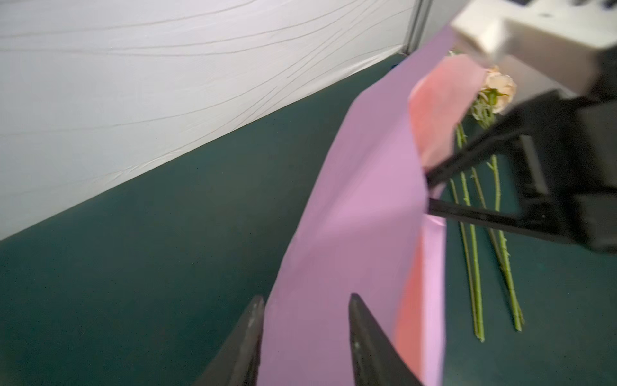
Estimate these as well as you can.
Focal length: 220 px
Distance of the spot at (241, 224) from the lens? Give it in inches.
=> 14.6
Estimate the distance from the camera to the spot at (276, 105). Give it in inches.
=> 20.2
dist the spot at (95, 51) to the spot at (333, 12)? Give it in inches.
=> 15.6
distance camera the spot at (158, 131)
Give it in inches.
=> 16.1
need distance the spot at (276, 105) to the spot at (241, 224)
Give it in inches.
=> 11.1
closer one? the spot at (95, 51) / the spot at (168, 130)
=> spot at (95, 51)
